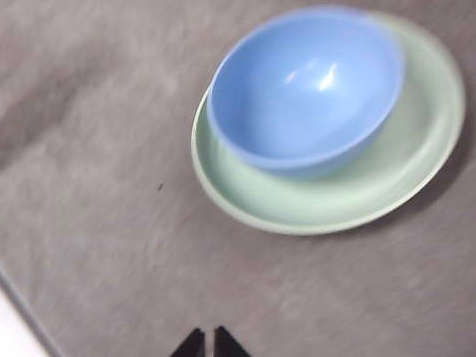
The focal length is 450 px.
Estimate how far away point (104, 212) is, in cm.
40.3
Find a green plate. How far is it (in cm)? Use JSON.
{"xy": [415, 143], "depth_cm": 32.9}
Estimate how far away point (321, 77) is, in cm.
37.2
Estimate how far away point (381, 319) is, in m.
0.294
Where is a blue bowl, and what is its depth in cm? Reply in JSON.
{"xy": [304, 91], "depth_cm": 37.7}
